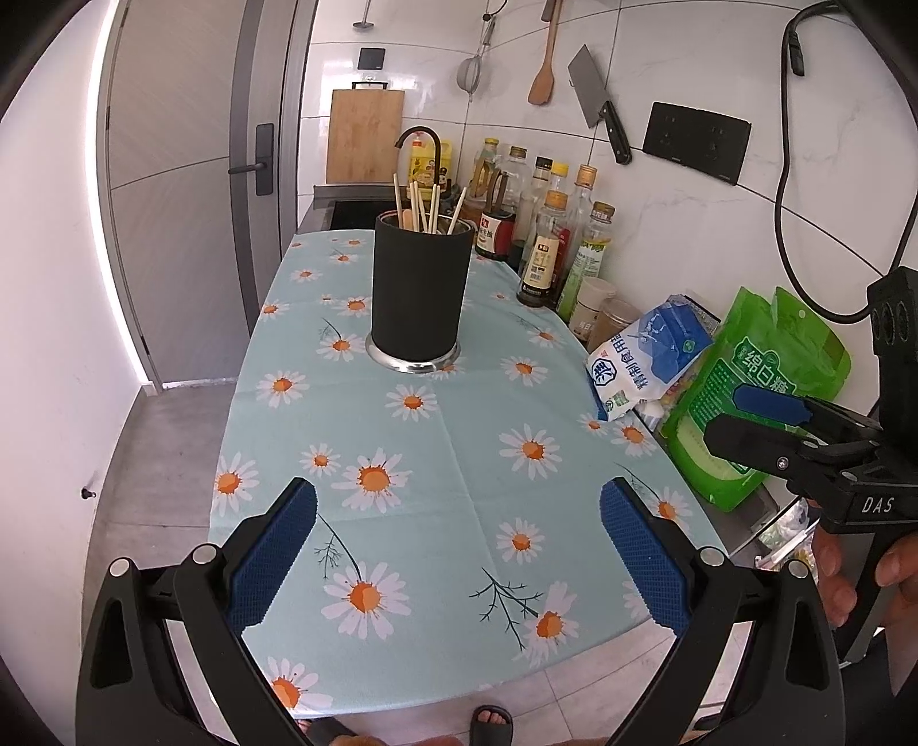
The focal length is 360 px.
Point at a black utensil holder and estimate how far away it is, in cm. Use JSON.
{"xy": [417, 299], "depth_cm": 36.2}
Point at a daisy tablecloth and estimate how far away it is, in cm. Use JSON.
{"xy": [459, 459], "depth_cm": 32.6}
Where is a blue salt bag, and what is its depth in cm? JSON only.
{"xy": [649, 356], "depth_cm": 39.5}
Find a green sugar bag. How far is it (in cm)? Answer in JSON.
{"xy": [715, 394], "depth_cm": 31.2}
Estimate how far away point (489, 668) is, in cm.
18.4
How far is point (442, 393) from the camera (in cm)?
39.3
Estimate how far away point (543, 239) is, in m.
0.525
